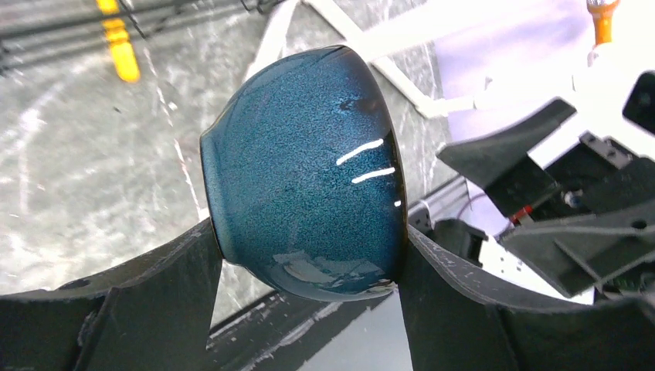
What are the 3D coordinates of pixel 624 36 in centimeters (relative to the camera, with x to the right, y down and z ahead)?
(48.4, -24.5, 53.7)

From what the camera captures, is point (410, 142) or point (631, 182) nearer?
point (631, 182)

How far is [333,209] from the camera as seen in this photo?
109 mm

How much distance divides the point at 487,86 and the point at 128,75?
0.552 meters

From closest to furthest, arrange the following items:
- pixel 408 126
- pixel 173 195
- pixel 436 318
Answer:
pixel 436 318 < pixel 173 195 < pixel 408 126

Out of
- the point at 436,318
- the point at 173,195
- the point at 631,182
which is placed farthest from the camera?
the point at 173,195

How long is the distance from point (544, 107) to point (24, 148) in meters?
0.450

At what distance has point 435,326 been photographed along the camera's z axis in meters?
0.092

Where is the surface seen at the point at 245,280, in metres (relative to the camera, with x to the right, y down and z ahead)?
(-0.103, 0.118, 0.421)

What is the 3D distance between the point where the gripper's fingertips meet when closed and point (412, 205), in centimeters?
54.5

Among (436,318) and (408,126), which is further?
(408,126)

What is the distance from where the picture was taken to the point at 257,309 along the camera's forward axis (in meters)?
0.430

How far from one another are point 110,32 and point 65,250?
0.211 m

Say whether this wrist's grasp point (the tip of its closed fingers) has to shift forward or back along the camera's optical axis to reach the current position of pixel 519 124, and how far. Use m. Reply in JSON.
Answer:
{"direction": "forward", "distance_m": 0.138}

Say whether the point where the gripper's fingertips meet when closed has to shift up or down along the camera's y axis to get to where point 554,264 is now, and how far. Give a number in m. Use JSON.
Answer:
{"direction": "down", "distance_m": 0.035}

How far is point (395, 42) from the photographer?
24.7 centimetres

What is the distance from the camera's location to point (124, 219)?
333 mm

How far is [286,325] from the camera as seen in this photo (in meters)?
0.457

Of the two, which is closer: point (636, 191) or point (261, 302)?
point (636, 191)

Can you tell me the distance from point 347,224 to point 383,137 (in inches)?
1.21

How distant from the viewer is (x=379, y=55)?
0.264 m

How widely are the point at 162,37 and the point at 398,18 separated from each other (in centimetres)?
26.2

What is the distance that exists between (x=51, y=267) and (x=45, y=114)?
136 millimetres

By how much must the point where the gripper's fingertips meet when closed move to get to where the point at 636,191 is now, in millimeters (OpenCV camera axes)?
(221, -15, 79)

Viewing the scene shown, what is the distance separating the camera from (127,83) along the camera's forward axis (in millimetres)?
336

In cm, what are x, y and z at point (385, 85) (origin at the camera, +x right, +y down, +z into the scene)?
(10.7, -18.8, 61.2)

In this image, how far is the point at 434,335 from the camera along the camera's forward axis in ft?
0.304
